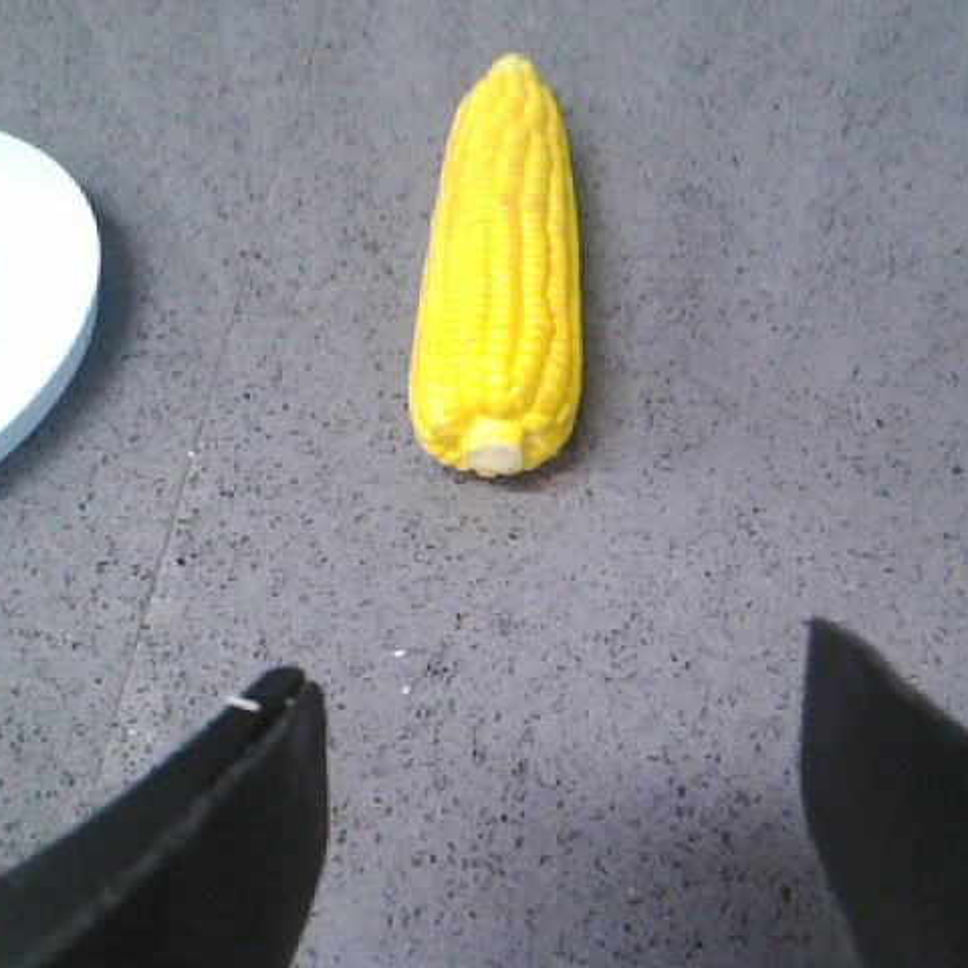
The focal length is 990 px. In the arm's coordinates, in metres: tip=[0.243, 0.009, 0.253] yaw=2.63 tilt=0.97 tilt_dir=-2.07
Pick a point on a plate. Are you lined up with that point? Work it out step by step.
Plate: at (3, 222)
Spot straight below the gripper: (595, 949)
Error right in the image ≈ -0.204 m
Error up in the image ≈ 0.239 m
Image right, in the arm's axes = (cos(yaw), sin(yaw)) = (cos(2.63), sin(2.63)) = (-0.872, 0.490)
Image up, in the arm's axes = (-sin(yaw), cos(yaw)) = (-0.490, -0.872)
Move = error right × image right + error up × image up = -0.204 × (-0.872, 0.490) + 0.239 × (-0.490, -0.872) = (0.061, -0.308) m
Goal = tip + move = (0.243, 0.009) + (0.061, -0.308) = (0.304, -0.299) m
Distance to move = √(0.061² + (-0.308)²) = 0.314 m
Lined up (within 0.02 m)? 0.314 ≥ 0.02, so no
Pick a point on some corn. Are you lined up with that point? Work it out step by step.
Corn: at (497, 374)
Spot straight below the gripper: (595, 949)
Error right in the image ≈ -0.021 m
Error up in the image ≈ 0.136 m
Image right, in the arm's axes = (cos(yaw), sin(yaw)) = (cos(2.63), sin(2.63)) = (-0.872, 0.490)
Image up, in the arm's axes = (-sin(yaw), cos(yaw)) = (-0.490, -0.872)
Move = error right × image right + error up × image up = -0.021 × (-0.872, 0.490) + 0.136 × (-0.490, -0.872) = (-0.048, -0.129) m
Goal = tip + move = (0.243, 0.009) + (-0.048, -0.129) = (0.195, -0.120) m
Distance to move = √((-0.048)² + (-0.129)²) = 0.138 m
Lined up (within 0.02 m)? 0.138 ≥ 0.02, so no
